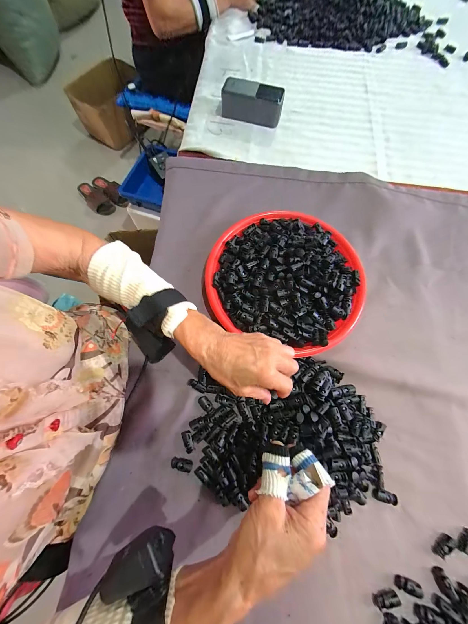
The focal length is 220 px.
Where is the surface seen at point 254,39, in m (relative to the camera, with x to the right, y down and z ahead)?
(0.057, -0.757, 0.622)

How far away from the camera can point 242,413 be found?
12.91 inches

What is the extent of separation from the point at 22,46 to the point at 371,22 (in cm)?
168.3

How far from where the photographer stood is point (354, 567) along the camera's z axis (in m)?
0.29

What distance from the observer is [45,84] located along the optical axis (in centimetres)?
132.1

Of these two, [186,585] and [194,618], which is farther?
[186,585]

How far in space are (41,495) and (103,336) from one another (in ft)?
0.60

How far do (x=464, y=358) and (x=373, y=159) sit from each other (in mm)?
426

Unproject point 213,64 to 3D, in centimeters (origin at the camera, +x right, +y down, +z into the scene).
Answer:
(-5.4, -64.9, 58.6)

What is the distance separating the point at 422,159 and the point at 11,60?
208.4 cm

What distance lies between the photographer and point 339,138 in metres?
0.50

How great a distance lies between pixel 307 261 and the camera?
36.0cm

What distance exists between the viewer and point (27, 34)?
1115 millimetres

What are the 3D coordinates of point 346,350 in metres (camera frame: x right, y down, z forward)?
(0.176, 0.061, 0.352)

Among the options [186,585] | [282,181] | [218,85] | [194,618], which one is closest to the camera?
[194,618]

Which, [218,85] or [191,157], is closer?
[191,157]

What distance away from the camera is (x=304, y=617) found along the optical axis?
27.1 centimetres

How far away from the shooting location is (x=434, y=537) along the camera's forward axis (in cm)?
29.0

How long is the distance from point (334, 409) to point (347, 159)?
0.51m

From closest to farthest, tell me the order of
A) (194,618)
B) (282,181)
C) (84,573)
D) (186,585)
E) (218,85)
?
(194,618) < (186,585) < (84,573) < (282,181) < (218,85)

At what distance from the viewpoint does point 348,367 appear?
0.34 metres

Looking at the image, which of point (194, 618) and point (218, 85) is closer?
point (194, 618)

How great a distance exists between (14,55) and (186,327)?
2.05 metres
